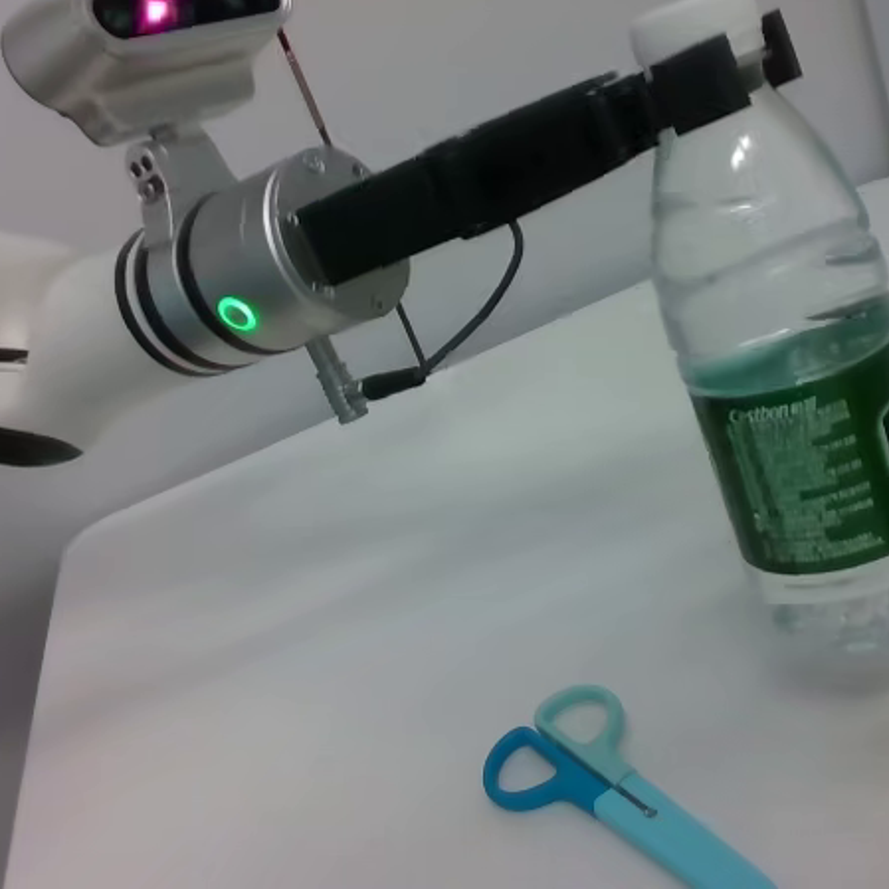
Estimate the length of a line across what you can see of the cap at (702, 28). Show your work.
Physical size ≈ 3.1 cm
Edge pixels: (634, 47), (759, 13)
Apparent size = √((759 - 634)² + (47 - 13)²) = 130 px
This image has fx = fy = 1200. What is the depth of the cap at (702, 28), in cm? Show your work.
Distance = focal length × physical size / apparent size = 1200 × 3.1 / 130 = 28.6 cm
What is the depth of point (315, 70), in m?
0.715
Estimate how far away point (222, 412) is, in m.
0.755
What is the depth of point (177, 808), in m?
0.448
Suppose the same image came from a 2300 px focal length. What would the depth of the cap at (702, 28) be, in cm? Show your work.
Distance = focal length × physical size / apparent size = 2300 × 3.1 / 130 = 54.8 cm
